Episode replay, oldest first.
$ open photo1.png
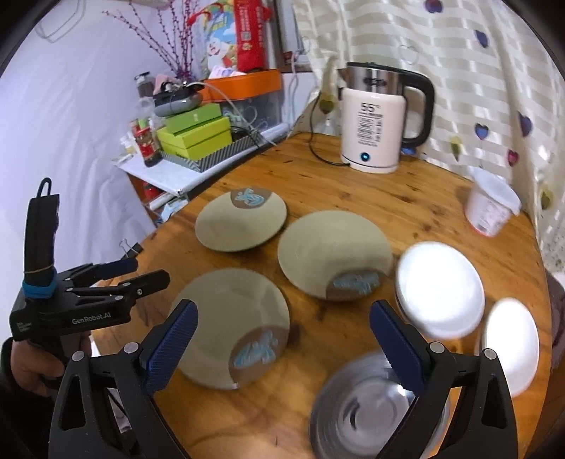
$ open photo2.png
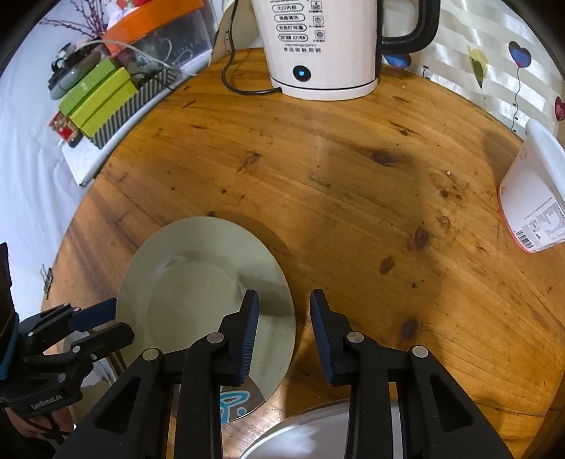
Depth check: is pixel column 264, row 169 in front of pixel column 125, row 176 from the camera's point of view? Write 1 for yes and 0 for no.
1
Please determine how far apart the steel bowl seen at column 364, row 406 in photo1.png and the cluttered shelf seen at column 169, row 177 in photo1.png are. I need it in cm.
64.0
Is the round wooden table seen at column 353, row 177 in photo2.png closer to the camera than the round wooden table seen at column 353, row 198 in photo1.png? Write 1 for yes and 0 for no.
1
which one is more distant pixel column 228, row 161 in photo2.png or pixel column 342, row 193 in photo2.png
pixel column 228, row 161 in photo2.png
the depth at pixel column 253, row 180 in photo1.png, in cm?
44.5
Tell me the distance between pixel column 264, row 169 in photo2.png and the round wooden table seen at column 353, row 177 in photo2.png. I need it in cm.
7.6
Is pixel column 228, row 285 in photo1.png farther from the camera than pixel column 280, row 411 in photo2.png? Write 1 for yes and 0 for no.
1
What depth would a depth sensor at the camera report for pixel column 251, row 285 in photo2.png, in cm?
13.4
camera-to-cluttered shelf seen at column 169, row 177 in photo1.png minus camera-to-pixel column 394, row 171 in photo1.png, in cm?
10.0
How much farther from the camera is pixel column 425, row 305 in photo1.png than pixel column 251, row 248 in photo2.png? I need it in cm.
3.0
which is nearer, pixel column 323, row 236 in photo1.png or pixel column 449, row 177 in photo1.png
pixel column 323, row 236 in photo1.png
